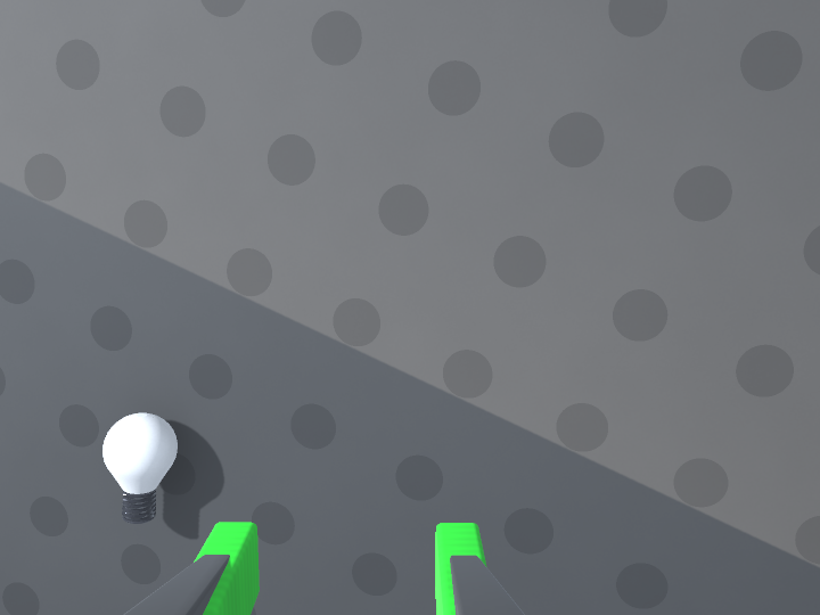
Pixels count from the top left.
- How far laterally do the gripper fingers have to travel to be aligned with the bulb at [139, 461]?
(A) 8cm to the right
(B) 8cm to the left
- (B)
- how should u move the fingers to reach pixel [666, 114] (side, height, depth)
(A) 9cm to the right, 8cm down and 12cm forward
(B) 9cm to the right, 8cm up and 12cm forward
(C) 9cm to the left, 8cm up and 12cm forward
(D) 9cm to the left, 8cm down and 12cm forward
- (B)
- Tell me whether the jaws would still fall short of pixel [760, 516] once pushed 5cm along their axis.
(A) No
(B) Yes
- (B)
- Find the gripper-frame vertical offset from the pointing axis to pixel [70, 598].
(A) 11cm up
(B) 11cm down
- (B)
